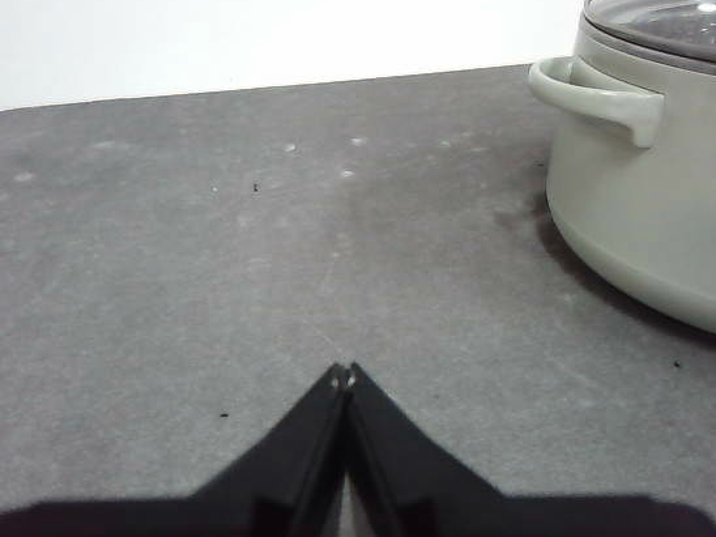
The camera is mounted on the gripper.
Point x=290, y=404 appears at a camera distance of 287mm.
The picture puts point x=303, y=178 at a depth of 498mm.
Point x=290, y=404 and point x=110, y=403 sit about 90mm from each other.
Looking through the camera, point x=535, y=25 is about 717mm away.
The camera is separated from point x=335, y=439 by 104mm.
